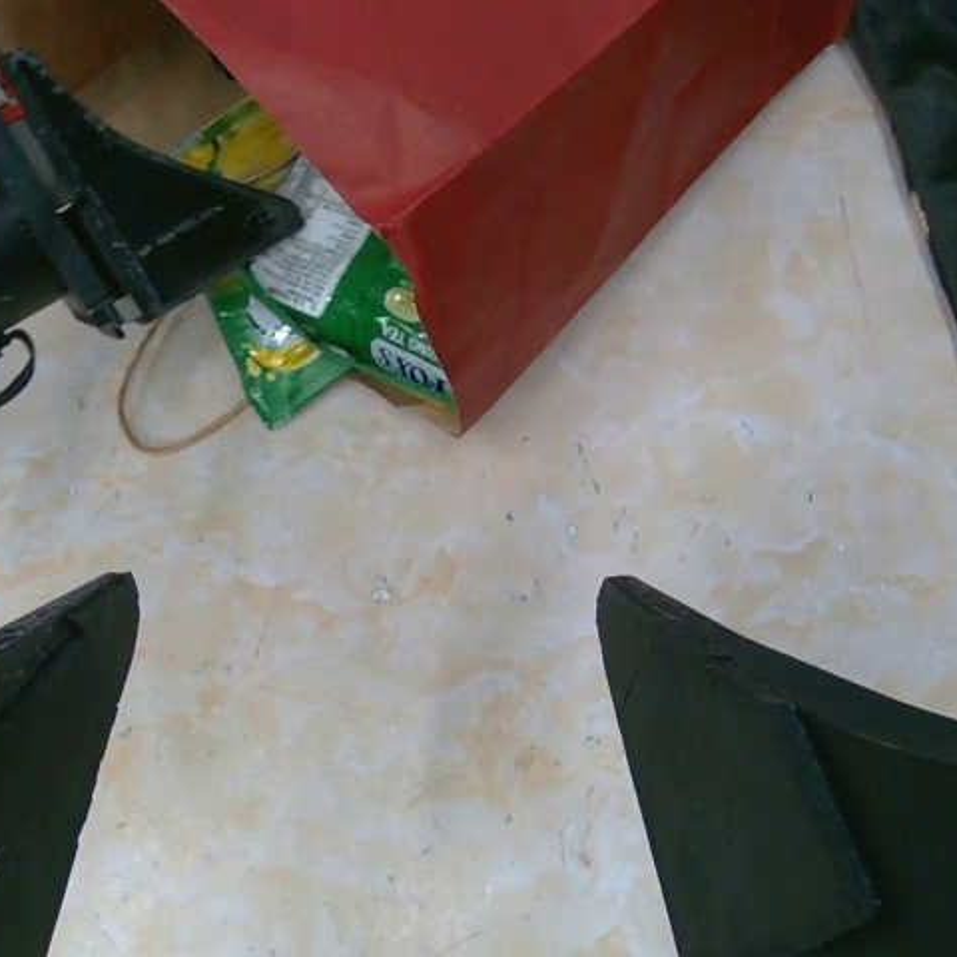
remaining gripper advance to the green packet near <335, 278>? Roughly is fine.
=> around 189 mm
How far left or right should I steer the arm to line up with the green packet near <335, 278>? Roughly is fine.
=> 16 mm left
